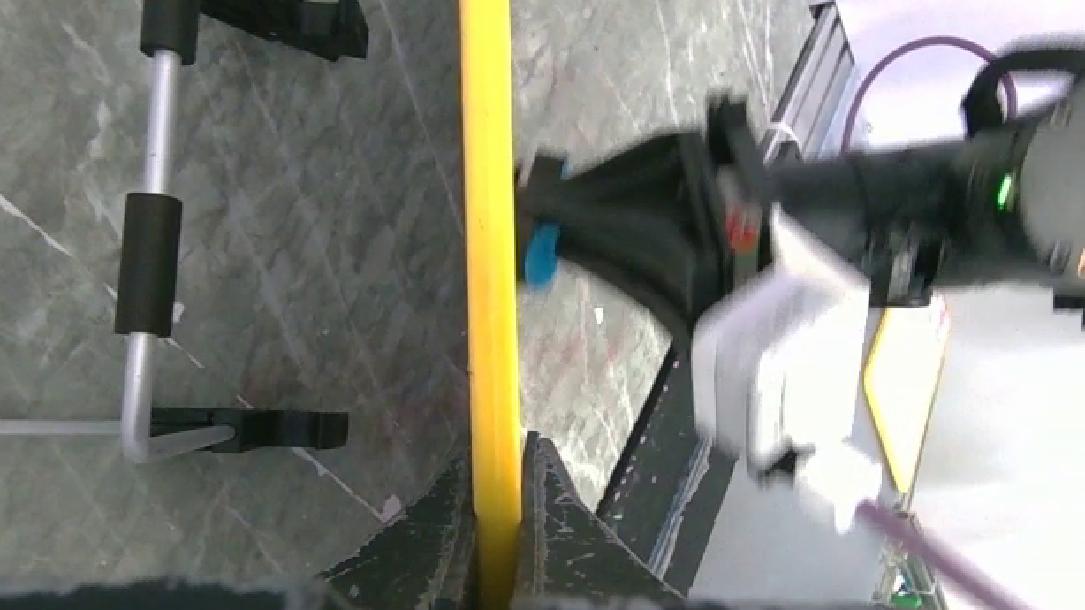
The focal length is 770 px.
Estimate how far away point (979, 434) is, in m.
1.30
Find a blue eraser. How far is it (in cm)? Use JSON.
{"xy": [543, 241], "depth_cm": 31.9}
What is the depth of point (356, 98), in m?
0.32
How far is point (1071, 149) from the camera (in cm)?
19.6
